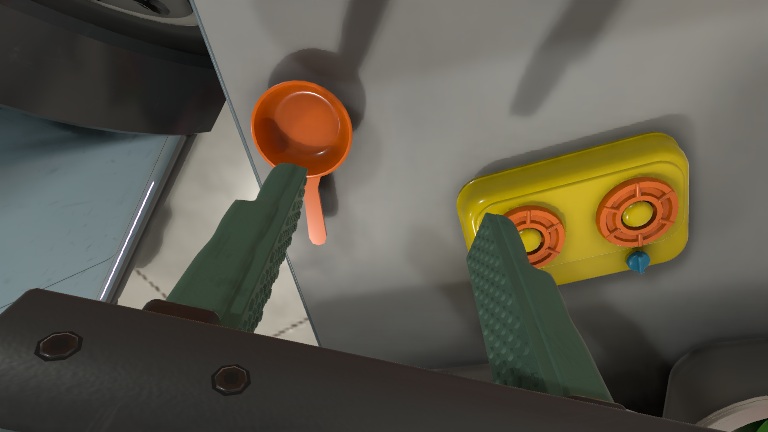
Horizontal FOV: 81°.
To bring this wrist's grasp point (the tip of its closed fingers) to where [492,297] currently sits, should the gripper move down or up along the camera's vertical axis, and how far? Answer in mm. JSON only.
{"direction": "down", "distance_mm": 23}

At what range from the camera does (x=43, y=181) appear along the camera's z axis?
32.5 cm

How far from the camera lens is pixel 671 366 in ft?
0.82

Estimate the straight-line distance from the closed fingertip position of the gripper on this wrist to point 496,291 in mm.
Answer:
46

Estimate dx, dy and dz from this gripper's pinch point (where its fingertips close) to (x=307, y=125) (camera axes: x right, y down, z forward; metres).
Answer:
(-0.034, -0.037, 0.034)

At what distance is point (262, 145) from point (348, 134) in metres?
0.04

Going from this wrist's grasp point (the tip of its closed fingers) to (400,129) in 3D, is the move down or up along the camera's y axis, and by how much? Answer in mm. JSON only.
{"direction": "up", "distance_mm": 36}

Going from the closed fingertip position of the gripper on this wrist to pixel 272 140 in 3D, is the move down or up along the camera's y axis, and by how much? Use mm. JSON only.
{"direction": "up", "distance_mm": 31}

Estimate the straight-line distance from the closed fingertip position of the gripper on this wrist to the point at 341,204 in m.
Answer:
0.06

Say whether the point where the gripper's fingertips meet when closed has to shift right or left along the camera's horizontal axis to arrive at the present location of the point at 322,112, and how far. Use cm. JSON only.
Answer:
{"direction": "left", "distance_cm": 2.7}

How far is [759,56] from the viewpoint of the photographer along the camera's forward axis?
170mm

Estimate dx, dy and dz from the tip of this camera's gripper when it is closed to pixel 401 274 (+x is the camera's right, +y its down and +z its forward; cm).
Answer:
(0.6, 2.9, 7.2)

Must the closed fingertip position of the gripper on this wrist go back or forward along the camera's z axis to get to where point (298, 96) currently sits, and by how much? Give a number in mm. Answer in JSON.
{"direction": "forward", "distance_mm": 28}

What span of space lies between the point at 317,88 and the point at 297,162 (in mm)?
36

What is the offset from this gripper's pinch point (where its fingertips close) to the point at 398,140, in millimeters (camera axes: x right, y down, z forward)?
(4, -31, 37)

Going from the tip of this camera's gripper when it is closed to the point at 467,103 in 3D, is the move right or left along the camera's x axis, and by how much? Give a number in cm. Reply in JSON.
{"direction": "right", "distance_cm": 3.1}

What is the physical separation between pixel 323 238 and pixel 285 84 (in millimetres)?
68

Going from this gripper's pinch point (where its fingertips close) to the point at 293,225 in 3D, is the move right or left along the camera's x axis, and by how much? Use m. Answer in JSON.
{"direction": "left", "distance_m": 0.030}

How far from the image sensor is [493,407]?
0.209 ft

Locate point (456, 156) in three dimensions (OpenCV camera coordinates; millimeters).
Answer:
(31, -25, 193)
